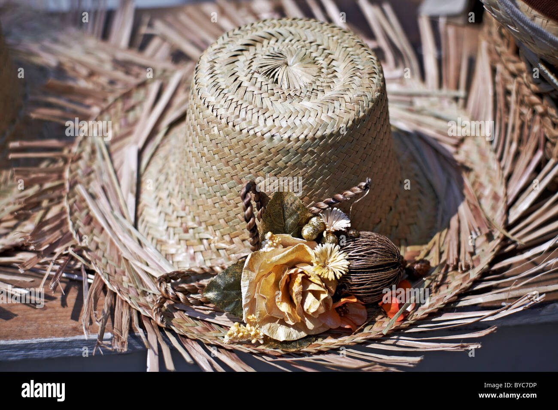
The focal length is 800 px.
Along the camera's viewing axis, the dried seed pod at pixel column 371, row 266 is 0.636m out.
From where the picture was taken, the spot at column 25, row 352 is about 0.661m away.
The yellow fabric rose at pixel column 286, row 290 lies at roughly 0.622m from the camera.
Along the camera's viewing axis, the flower decoration at pixel column 299, row 276 is 0.617m out.
The distance from the dried seed pod at pixel column 371, row 266 to the flower decoration at pixel column 299, row 276 is 0.061m.
The direct distance between the spot at column 556, row 25 and the yellow fabric rose at pixel column 286, row 290 works out to 0.303m.
